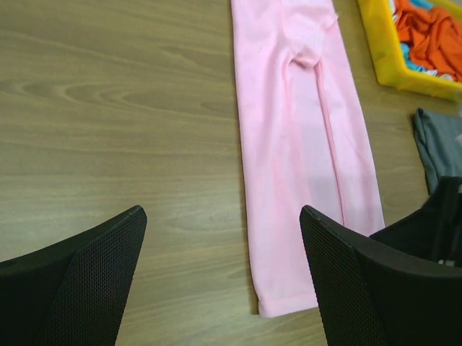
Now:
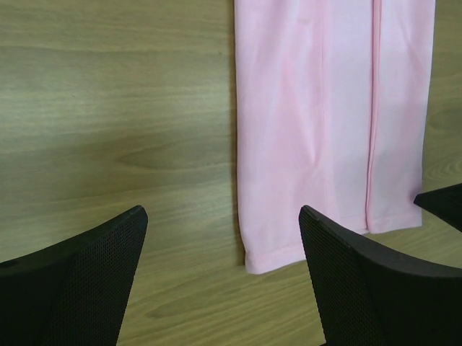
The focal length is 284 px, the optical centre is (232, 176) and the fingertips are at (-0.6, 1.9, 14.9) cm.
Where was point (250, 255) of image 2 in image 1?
[263, 301]
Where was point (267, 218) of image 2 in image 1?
[273, 270]
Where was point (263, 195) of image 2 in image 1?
[267, 252]
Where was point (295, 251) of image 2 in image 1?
[300, 300]
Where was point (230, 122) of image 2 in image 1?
[240, 199]
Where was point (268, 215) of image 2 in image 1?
[273, 268]
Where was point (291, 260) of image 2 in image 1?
[297, 308]
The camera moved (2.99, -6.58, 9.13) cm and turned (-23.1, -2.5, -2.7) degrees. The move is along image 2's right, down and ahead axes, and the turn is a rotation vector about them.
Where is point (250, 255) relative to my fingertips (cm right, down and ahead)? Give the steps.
Same point in image 1: (263, 301)
Lens distortion: small
Without the rotation = (263, 301) rotated by (23.1, 2.5, 2.7) degrees = (270, 181)
Disparity in y = 181 - 255 = -74 px
Pixels from centre = 181 - 176 = 5 px
Depth = (focal length · move down - pixels from centre · move ahead) / disparity = (284 · (-6.58) - 5 · 9.13) / (-74) = (-1868.72 - 45.65) / (-74) = -1914.37 / (-74) = 25.9 cm
Right of the camera = (x - centre x) · depth / focal length = (250 - 232) · 25.9 / 284 = 1.6 cm
Down from the camera = (y - centre y) · depth / focal length = (255 - 176) · 25.9 / 284 = 7.2 cm
Offset = (right, down, depth) - fingertips = (1.6, 7.2, 25.9) - (-0.6, 1.9, 14.9) = (2.2, 5.3, 11.0) cm
If I closed now, would that point be between the fingertips? no
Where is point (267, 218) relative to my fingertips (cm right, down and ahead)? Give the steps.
Same point in image 1: (273, 270)
Lens distortion: small
Without the rotation = (273, 270) rotated by (23.1, 2.5, 2.7) degrees = (282, 154)
Disparity in y = 154 - 218 = -64 px
Pixels from centre = 154 - 176 = -22 px
Depth = (focal length · move down - pixels from centre · move ahead) / disparity = (284 · (-6.58) - (-22) · 9.13) / (-64) = (-1868.72 - (-200.86)) / (-64) = -1667.86 / (-64) = 26.1 cm
Right of the camera = (x - centre x) · depth / focal length = (267 - 232) · 26.1 / 284 = 3.2 cm
Down from the camera = (y - centre y) · depth / focal length = (218 - 176) · 26.1 / 284 = 3.9 cm
Offset = (right, down, depth) - fingertips = (3.2, 3.9, 26.1) - (-0.6, 1.9, 14.9) = (3.8, 2.0, 11.2) cm
If I closed now, would that point be between the fingertips? no
